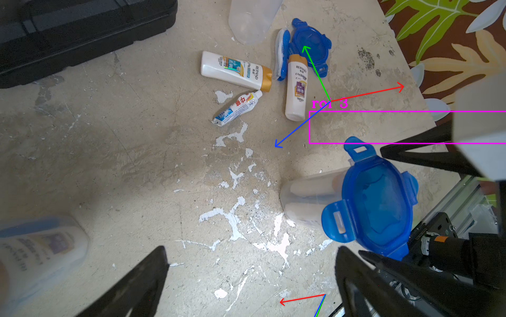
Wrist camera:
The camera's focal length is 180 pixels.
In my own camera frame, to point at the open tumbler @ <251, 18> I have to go up.
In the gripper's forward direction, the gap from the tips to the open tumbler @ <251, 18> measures twenty-nine centimetres.
